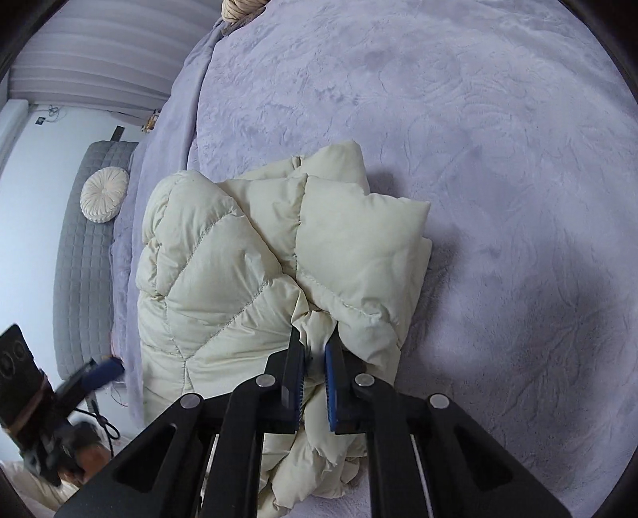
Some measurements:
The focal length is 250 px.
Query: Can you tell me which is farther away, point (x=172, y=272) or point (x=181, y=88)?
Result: point (x=181, y=88)
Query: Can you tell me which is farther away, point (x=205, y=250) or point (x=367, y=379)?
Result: point (x=205, y=250)
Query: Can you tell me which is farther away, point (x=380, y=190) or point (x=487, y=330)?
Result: point (x=380, y=190)
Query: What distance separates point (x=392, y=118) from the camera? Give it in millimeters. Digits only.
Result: 166
